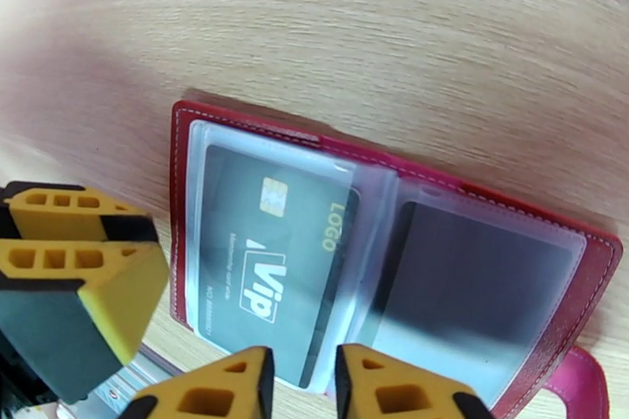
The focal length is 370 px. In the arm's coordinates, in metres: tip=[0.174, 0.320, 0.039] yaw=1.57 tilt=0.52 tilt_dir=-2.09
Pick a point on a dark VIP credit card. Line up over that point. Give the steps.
Dark VIP credit card: pixel (275, 269)
Where the gripper would land: (344, 312)
Error right in the image ≈ -0.025 m
Error up in the image ≈ 0.011 m
Image right, in the arm's axes = (cos(yaw), sin(yaw)) = (cos(1.57), sin(1.57)) = (0.001, 1.000)
Image up, in the arm's axes = (-sin(yaw), cos(yaw)) = (-1.000, 0.001)
Move = error right * image right + error up * image up = -0.025 * (0.001, 1.000) + 0.011 * (-1.000, 0.001) = (-0.011, -0.025) m
New position = tip + move = (0.174, 0.320) + (-0.011, -0.025) = (0.163, 0.295) m
Distance to move = sqrt((-0.011)^2 + (-0.025)^2) = 0.027 m
Lined up already (within 0.02 m)? 0.027 >= 0.02, so no
